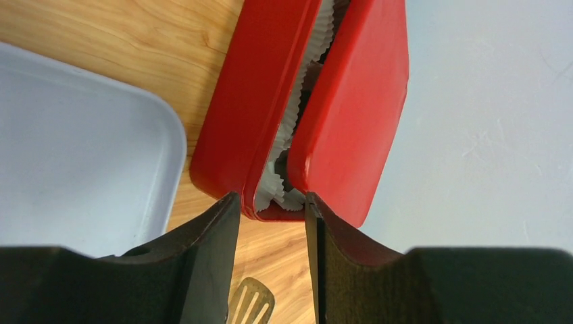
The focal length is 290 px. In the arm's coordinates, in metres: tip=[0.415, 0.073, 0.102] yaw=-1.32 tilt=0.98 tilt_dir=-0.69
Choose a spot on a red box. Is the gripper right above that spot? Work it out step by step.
Red box: pixel (344, 133)
Spot straight below the gripper: (218, 176)
Error right in the picture ~ 0.074 m
Error up in the picture ~ 0.019 m
Picture right, in the arm's axes = (cos(yaw), sin(yaw)) = (cos(-1.32), sin(-1.32)) = (0.248, -0.969)
Picture up, in the arm's axes = (-sin(yaw), cos(yaw)) = (0.969, 0.248)
Move = error right * picture right + error up * picture up = 0.074 * (0.248, -0.969) + 0.019 * (0.969, 0.248) = (0.037, -0.067) m
Target = tip + move = (0.415, 0.073) + (0.037, -0.067) = (0.452, 0.006) m
Length of the move = sqrt(0.037**2 + (-0.067)**2) = 0.077 m
Lined up (within 0.02 m)? 0.077 >= 0.02, so no
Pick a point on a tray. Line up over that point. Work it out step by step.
Tray: pixel (94, 143)
Spot straight below the gripper: (218, 176)
Error right in the picture ~ -0.054 m
Error up in the picture ~ 0.027 m
Picture right, in the arm's axes = (cos(yaw), sin(yaw)) = (cos(-1.32), sin(-1.32)) = (0.248, -0.969)
Picture up, in the arm's axes = (-sin(yaw), cos(yaw)) = (0.969, 0.248)
Move = error right * picture right + error up * picture up = -0.054 * (0.248, -0.969) + 0.027 * (0.969, 0.248) = (0.013, 0.059) m
Target = tip + move = (0.415, 0.073) + (0.013, 0.059) = (0.428, 0.132) m
Length of the move = sqrt(0.013**2 + 0.059**2) = 0.060 m
Lined up before moving (within 0.02 m)? 0.060 >= 0.02, so no
